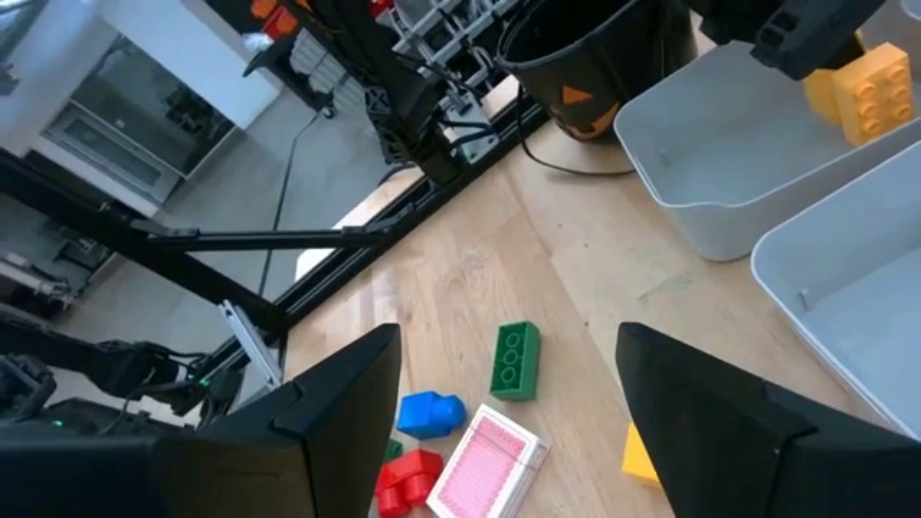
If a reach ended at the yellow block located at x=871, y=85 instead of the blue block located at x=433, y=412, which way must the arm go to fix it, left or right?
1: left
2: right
1: left
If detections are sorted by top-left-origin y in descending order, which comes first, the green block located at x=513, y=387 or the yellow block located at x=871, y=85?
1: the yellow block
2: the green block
2: the green block
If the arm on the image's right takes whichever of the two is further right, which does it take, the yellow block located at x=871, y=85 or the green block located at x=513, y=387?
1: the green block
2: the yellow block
2: the yellow block
